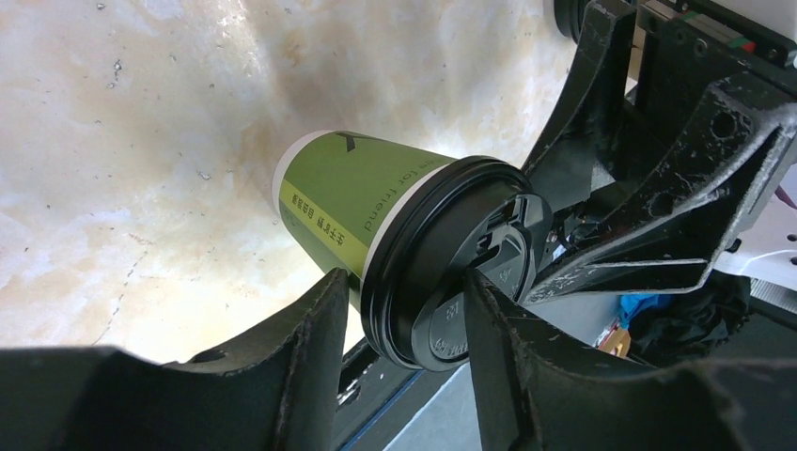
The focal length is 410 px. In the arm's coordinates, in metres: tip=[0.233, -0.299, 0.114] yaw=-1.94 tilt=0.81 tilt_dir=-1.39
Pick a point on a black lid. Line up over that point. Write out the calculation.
Black lid: at (472, 223)
Where the gripper would land: (405, 278)
Offset right in the picture ≈ 0.013 m
Offset up in the picture ≈ 0.025 m
Picture right, in the arm's axes = (cos(yaw), sin(yaw)) = (cos(-1.94), sin(-1.94)) = (-0.361, -0.933)
Picture up, in the arm's axes = (-sin(yaw), cos(yaw)) = (0.933, -0.361)
Move = offset right × picture right + offset up × picture up = 0.013 × (-0.361, -0.933) + 0.025 × (0.933, -0.361) = (0.019, -0.021) m
Target = tip + move = (0.233, -0.299) + (0.019, -0.021) = (0.252, -0.320) m
Length of the move = √(0.019² + (-0.021)²) = 0.028 m
Lined up to begin with (within 0.02 m)? 0.028 ≥ 0.02, so no
